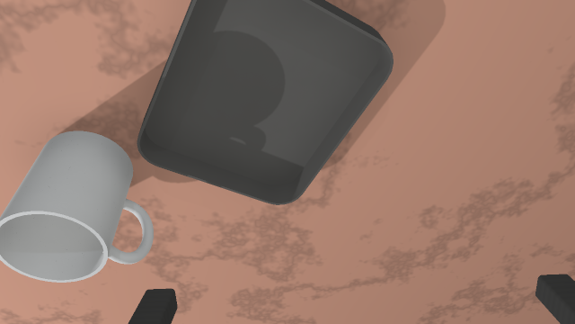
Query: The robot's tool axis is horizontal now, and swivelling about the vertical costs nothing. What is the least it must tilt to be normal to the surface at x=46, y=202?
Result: roughly 0 deg
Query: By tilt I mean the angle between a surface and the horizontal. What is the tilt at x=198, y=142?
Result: roughly 0 deg
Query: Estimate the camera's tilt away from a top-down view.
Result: roughly 38 deg
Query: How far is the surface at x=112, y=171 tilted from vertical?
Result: roughly 0 deg
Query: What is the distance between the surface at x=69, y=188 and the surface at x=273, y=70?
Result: roughly 18.4 cm
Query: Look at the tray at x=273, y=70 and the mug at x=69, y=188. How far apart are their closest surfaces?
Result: roughly 2.7 cm
